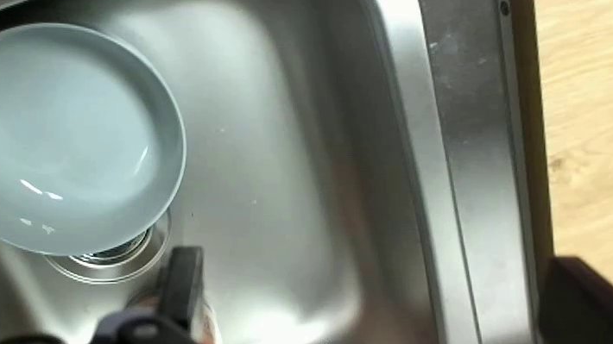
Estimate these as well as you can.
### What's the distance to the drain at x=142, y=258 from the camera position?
55.6 centimeters.

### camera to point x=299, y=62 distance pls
53.9 centimeters.

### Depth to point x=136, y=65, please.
50.2 centimeters.

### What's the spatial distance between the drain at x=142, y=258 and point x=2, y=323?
14.1 centimeters.

